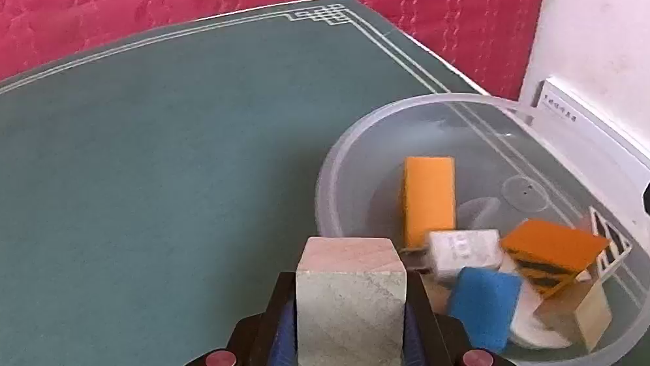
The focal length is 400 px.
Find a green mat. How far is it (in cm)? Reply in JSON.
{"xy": [89, 275], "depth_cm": 20.8}
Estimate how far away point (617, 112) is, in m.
0.73
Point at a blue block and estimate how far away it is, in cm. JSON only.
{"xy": [483, 304], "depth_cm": 16.8}
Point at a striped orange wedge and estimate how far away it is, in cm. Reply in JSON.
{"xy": [552, 252], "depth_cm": 18.3}
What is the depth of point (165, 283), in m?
0.21
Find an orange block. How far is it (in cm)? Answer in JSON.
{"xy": [427, 200], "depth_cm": 23.5}
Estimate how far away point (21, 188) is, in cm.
25.3
